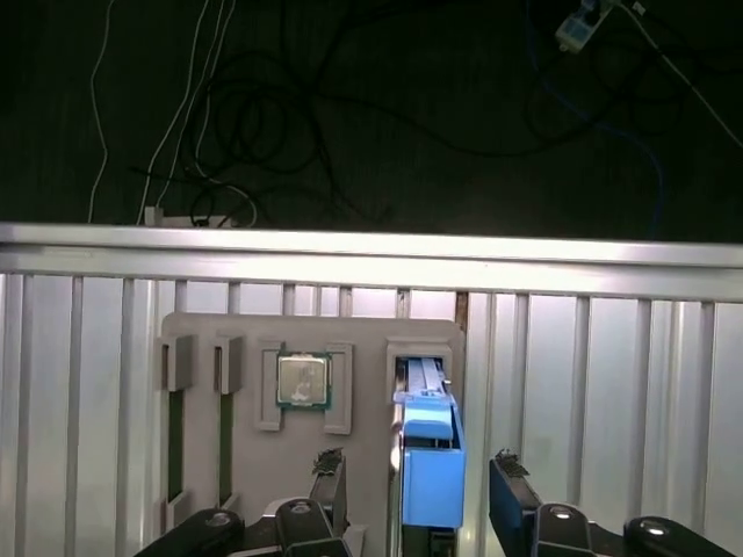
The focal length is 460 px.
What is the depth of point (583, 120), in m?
1.10
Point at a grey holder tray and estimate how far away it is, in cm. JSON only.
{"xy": [365, 348], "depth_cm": 30.7}
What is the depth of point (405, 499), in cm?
15.5
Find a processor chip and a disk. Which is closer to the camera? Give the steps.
Processor chip: pixel (302, 380), depth ≈ 29.9 cm
Disk: pixel (425, 447), depth ≈ 15.7 cm
Depths: 15.7 < 29.9
Closer to the camera: disk
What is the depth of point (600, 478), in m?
0.30
